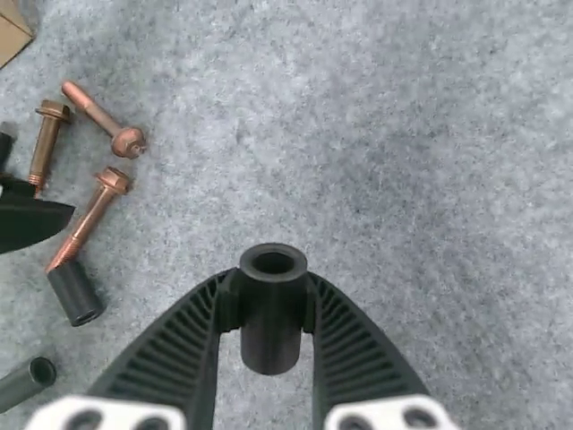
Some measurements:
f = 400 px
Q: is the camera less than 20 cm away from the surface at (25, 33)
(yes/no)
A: No
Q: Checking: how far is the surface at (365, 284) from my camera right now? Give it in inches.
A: It's roughly 8.4 in from the lens.
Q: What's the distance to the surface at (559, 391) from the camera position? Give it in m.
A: Its depth is about 0.189 m.
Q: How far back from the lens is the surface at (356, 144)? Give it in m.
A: It's 0.226 m away.
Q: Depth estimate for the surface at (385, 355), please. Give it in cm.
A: Estimated at 9.3 cm.
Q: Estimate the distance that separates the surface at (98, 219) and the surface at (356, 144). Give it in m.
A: Around 0.162 m, point to point.
